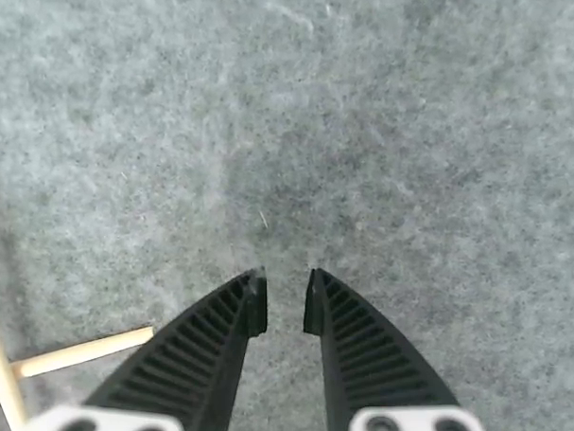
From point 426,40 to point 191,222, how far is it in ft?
0.31

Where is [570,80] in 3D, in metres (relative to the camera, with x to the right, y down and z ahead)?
(0.089, -0.042, 0.131)

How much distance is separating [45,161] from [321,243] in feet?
0.31

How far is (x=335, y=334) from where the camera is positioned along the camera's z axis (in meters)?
0.10

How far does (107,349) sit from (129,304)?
0.051 ft

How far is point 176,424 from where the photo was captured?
0.247 ft

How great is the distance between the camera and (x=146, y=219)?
0.464ft

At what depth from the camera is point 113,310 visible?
5.64 inches

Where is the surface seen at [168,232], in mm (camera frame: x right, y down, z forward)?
(-39, 6, 141)

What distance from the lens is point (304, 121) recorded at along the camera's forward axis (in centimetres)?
13.5

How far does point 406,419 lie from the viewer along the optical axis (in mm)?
74

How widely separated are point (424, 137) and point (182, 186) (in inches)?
3.11

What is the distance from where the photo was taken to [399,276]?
13.6 centimetres

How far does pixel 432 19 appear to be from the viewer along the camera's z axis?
0.432 feet

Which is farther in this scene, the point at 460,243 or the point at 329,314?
the point at 460,243

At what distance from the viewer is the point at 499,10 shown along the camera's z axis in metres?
0.13

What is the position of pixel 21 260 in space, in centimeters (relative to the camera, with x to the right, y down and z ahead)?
(-8.8, 1.5, 14.5)

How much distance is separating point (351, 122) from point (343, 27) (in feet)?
0.10

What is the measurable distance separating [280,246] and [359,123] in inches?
1.84

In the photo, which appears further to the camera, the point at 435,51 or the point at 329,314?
the point at 435,51
